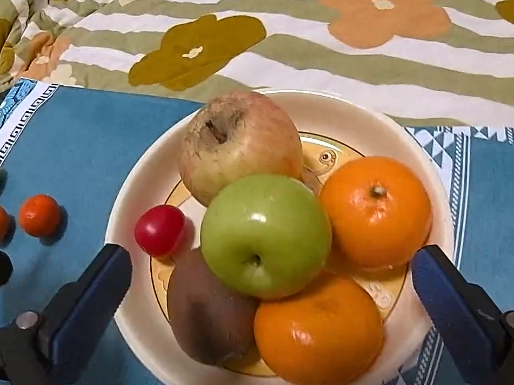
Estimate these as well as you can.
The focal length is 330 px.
### In the camera's view, which way would the green apple at (x=267, y=237) need to slide to line up with the small red fruit at (x=160, y=230): left or right?
Left.

### If the photo were read like a map with north at the top, which of the kiwi or the small red fruit at (x=160, y=230) would be further north?
The small red fruit.

### To centre the cream plate at (x=384, y=123) in the next shot, should the wrist yaw right or left?
Right.

### Which side of the photo, top or bottom, should a crop start from so that the kiwi disappears before the small red fruit at (x=160, y=230)?
Bottom.

### Along the camera's left-right direction, which way would the small red fruit at (x=160, y=230) have to move to get farther from the green apple at (x=267, y=237): left or right?
Left.

### With x increasing rightward, is the step dx from the image centre to the cream plate at (x=384, y=123) positive?
Yes.

